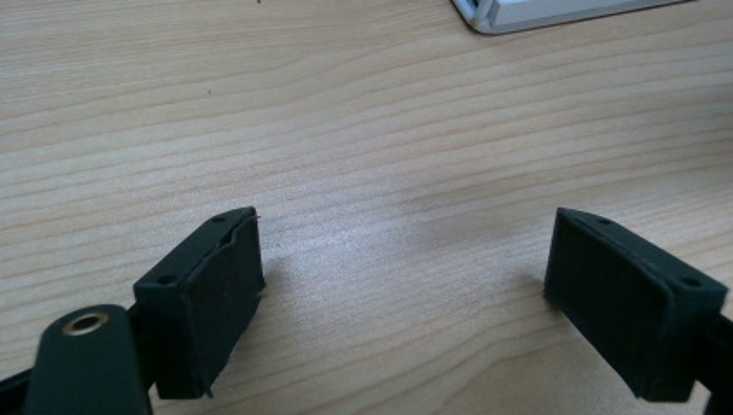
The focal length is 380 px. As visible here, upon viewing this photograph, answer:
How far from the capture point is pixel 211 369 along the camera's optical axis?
6.7cm

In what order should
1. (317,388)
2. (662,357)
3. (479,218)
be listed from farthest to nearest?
(479,218), (317,388), (662,357)

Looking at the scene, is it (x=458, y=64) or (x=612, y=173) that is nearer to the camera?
(x=612, y=173)

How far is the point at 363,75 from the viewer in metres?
0.141

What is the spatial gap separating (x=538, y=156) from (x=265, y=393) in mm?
107

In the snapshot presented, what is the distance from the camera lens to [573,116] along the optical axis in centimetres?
13.2

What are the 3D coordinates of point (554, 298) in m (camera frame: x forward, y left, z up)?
(0.098, -0.049, -0.024)

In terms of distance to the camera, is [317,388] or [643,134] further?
[643,134]

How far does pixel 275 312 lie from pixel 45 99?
12.1cm

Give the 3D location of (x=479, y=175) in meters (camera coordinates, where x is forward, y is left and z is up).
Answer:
(0.120, -0.036, 0.010)

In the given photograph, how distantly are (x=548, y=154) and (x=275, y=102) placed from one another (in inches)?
3.77

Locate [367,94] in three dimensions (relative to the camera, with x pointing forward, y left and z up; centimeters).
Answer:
(13.7, 0.0, 4.1)

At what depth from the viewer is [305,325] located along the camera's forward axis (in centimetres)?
9.8

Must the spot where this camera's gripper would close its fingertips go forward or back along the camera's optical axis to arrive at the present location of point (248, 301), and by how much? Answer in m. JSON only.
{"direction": "back", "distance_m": 0.031}

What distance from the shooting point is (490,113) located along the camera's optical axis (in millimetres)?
133

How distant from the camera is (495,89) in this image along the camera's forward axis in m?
0.138

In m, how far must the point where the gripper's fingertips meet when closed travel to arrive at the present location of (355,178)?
0.022

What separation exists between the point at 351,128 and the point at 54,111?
10.7cm

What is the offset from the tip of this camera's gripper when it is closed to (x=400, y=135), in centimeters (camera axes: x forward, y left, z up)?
(1.4, -0.2, 3.2)

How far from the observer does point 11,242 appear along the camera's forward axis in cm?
10.9

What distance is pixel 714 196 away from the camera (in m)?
0.116

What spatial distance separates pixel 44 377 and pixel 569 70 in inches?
6.69

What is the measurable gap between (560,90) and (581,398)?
103mm

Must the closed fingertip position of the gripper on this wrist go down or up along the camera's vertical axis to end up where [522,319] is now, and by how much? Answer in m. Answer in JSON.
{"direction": "down", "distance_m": 0.022}

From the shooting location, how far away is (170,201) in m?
0.115

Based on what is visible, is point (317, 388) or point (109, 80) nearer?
point (317, 388)

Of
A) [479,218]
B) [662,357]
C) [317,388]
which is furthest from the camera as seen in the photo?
[479,218]
